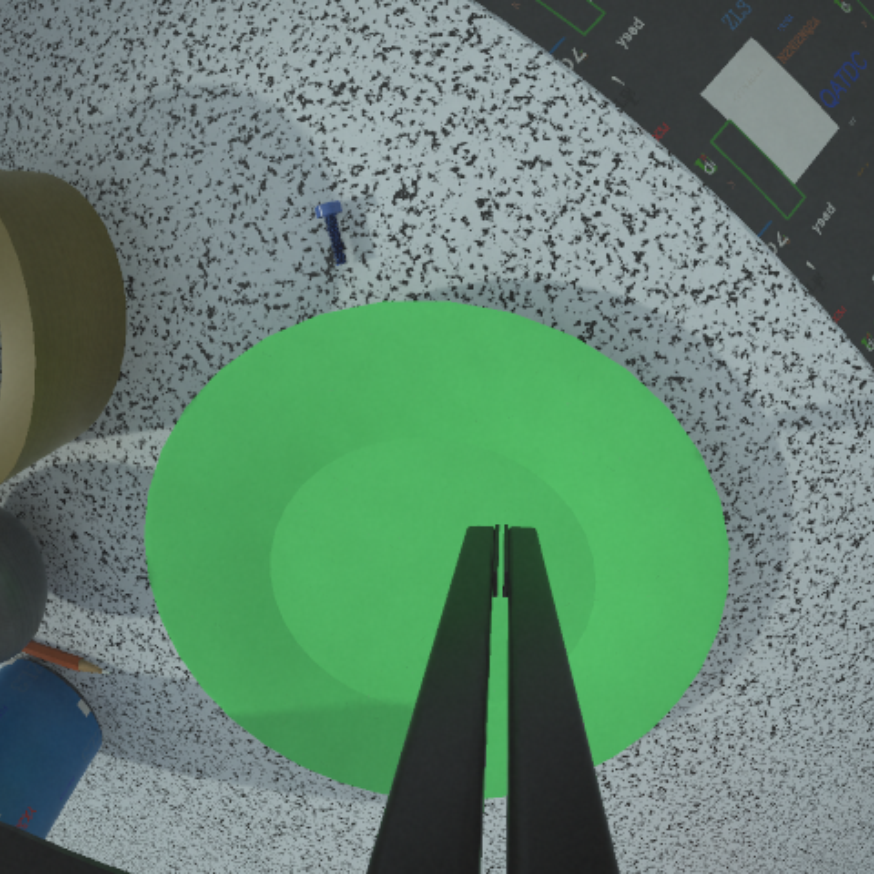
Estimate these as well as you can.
> How much should the hand move up or down, in its own frame, to line up with the roll of tape at (39, 310) (cm)?
6 up
> The pencil at (62, 658), left or right of the fingertips, and how much (cm)?
20 left
> What is the distance between the camera and the plate at (376, 508) (cm)? Number only.
19
> How far left or right, up or down, and forward or back must the fingertips move to reach the bolt at (332, 226) (cm)?
5 left, then 7 up, then 5 forward
